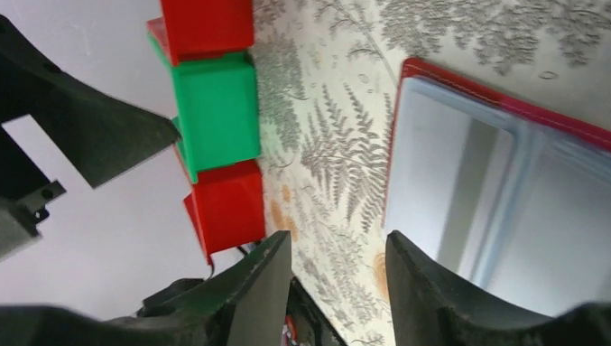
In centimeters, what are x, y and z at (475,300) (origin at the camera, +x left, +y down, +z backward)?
(-3.5, 2.6, -7.6)

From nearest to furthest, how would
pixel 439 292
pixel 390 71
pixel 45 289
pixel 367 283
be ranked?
pixel 439 292 < pixel 390 71 < pixel 367 283 < pixel 45 289

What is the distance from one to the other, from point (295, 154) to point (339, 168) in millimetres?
80

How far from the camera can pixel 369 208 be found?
0.252m

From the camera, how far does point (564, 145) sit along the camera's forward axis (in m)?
0.118

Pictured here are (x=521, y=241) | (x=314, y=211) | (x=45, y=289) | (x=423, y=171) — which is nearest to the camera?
(x=521, y=241)

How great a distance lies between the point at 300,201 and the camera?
0.368m

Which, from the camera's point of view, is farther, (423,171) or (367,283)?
(367,283)

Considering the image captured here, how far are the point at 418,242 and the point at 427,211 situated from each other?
0.81 inches

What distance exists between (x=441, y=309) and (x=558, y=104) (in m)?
0.092

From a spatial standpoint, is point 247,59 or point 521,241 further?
point 247,59

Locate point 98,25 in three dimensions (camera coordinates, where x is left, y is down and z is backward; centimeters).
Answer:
(27.7, -19.8, -55.8)

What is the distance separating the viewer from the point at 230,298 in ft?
0.272

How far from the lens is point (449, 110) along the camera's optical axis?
156 millimetres

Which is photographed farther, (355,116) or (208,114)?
(208,114)

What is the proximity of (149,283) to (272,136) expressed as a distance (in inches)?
19.14

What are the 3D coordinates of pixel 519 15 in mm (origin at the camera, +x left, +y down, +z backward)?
(-74, -54, -130)

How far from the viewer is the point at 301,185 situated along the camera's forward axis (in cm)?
35.2

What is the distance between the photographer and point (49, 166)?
1.954 feet

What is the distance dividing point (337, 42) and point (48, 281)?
64.8 centimetres

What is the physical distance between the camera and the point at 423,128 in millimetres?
170

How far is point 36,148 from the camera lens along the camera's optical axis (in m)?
0.581

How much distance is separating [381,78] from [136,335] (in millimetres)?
190
